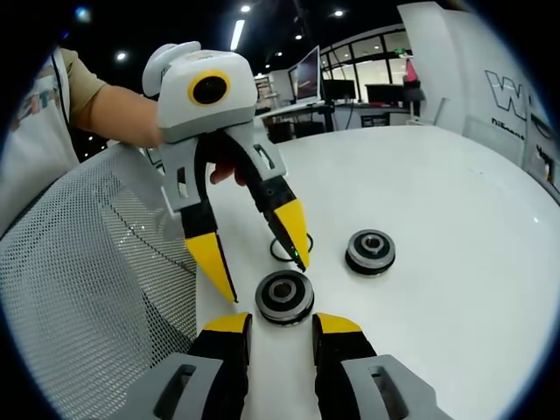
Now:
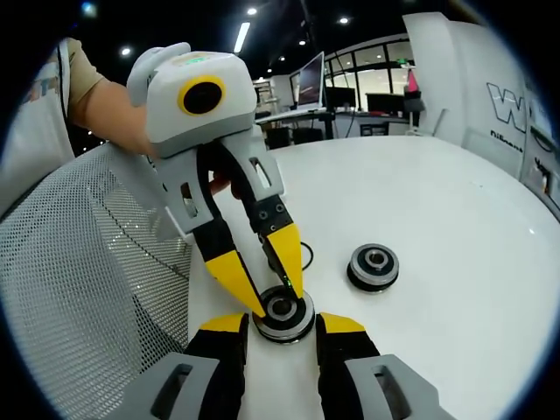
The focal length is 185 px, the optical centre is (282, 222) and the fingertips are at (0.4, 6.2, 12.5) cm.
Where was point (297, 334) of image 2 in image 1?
[297, 315]
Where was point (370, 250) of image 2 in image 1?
[366, 235]
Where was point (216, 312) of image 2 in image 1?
[221, 311]
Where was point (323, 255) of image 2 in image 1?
[322, 241]
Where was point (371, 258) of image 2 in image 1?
[367, 243]
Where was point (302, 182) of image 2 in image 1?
[303, 173]
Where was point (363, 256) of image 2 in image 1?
[360, 241]
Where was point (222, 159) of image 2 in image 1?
[227, 146]
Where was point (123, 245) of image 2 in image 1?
[133, 245]
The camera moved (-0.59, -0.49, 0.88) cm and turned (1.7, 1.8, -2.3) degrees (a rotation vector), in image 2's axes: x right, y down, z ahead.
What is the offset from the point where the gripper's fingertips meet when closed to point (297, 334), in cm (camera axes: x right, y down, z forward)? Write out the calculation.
Match in image 1: (297, 315)
Lens distortion: too large to triangulate
Estimated depth: about 10.0 cm
Right of the camera: about 0.9 cm
Down from the camera: about 7.0 cm
Offset = (right, down, depth) - fingertips = (0.9, 7.0, 10.0) - (0.4, 6.2, 12.5) = (0.5, 0.8, -2.5) cm
Between the fingers? maybe
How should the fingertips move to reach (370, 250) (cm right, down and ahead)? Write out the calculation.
Match in image 1: (366, 235)
Lens distortion: too large to triangulate
Estimated depth: about 13.8 cm
Right of the camera: about 7.2 cm
Down from the camera: about 2.3 cm
Offset = (right, down, depth) - fingertips = (7.2, 2.3, 13.8) - (0.4, 6.2, 12.5) = (6.8, -3.9, 1.3) cm
Between the fingers? no
